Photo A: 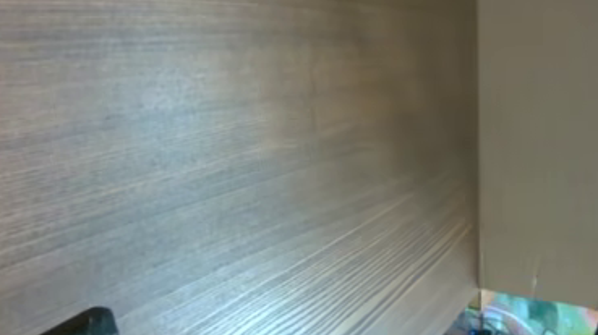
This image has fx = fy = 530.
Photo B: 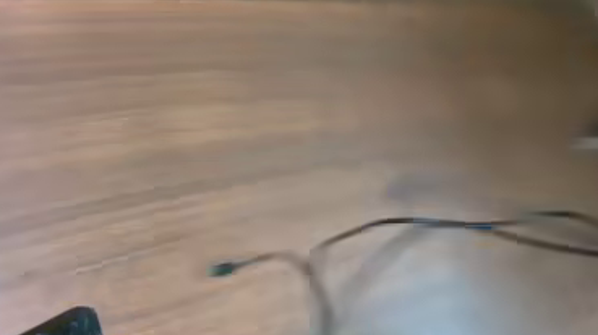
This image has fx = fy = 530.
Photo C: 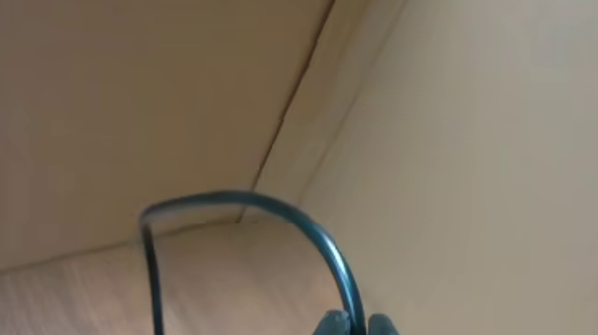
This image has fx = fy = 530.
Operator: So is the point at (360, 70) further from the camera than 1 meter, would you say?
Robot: No
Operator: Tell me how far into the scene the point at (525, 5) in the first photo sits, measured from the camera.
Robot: 0.807 meters
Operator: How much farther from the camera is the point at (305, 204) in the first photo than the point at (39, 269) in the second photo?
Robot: 0.077 meters
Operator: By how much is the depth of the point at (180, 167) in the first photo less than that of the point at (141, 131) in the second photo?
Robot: 0.120 meters
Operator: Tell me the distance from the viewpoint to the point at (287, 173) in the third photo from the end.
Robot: 0.518 meters
